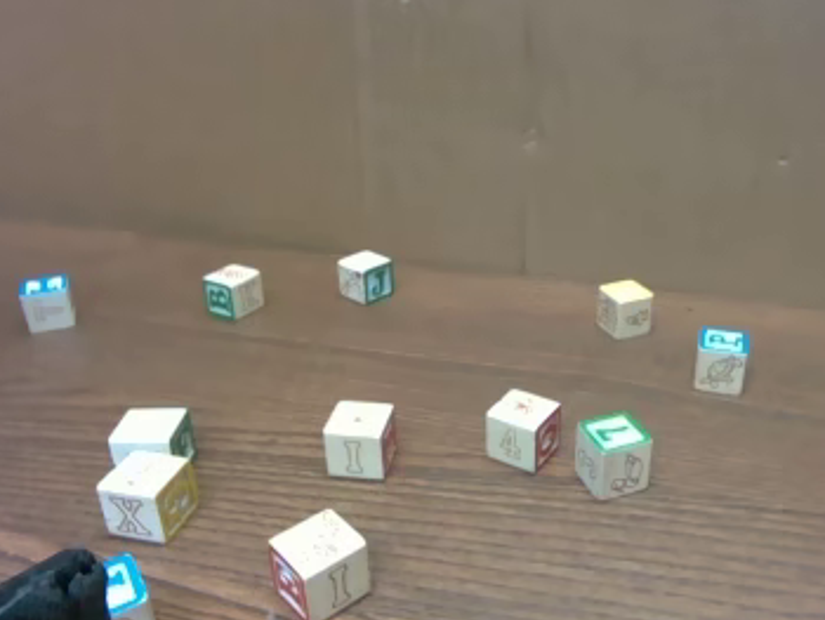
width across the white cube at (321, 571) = 4.0 centimetres
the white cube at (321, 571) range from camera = 30.7 centimetres
